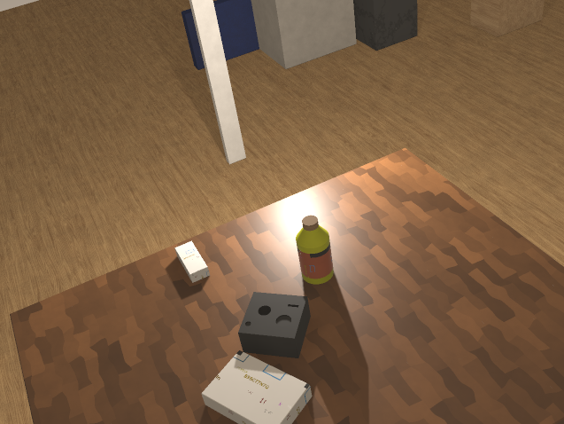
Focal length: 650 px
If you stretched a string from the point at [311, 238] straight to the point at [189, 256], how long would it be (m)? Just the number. 0.289
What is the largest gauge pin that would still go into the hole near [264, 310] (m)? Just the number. 0.024
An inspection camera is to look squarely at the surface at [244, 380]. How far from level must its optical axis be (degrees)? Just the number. 90
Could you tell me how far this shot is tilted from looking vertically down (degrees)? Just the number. 52
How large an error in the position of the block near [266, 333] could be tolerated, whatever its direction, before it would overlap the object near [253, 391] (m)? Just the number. 0.020
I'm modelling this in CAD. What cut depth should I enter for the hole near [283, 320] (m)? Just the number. 0.003
